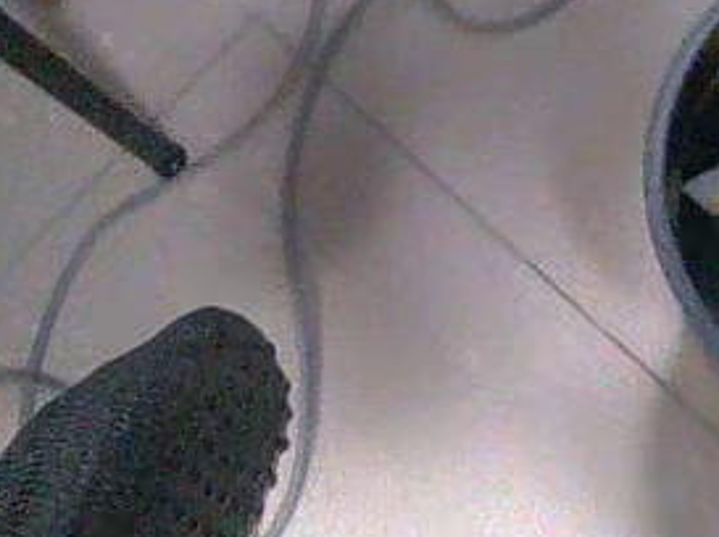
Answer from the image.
how far away is the spot at column 512, row 417 from the camera in this shot
69.0cm
Give an estimate of the distance between the spot at column 588, row 377 and the spot at column 130, row 498.
63.0cm
Depth of the spot at column 130, row 498 from the viewer?
7.5cm
Between the spot at column 114, row 209 and the spot at column 588, row 377, which is nearer the lens?
The spot at column 588, row 377
